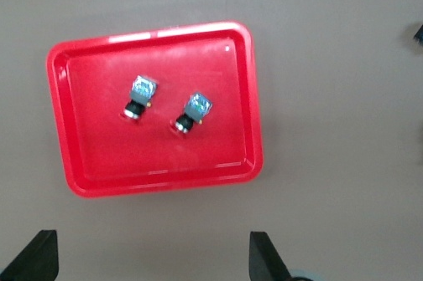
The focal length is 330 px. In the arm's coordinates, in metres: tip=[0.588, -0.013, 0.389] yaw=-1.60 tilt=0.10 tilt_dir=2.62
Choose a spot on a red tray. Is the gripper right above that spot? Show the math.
Red tray: at (156, 166)
Where the gripper would land: (179, 114)
Gap right in the picture ≈ -0.042 m
Gap up in the picture ≈ -0.094 m
Picture right, in the arm's axes = (cos(yaw), sin(yaw)) = (cos(-1.60), sin(-1.60)) = (-0.029, -1.000)
Picture up, in the arm's axes = (-sin(yaw), cos(yaw)) = (1.000, -0.029)
Move = gap right × picture right + gap up × picture up = -0.042 × (-0.029, -1.000) + (-0.094) × (1.000, -0.029) = (-0.093, 0.045) m
Target = tip + move = (0.588, -0.013) + (-0.093, 0.045) = (0.495, 0.032) m
Length of the move = √((-0.093)² + 0.045²) = 0.103 m
Lined up (within 0.02 m)? 0.103 ≥ 0.02, so no
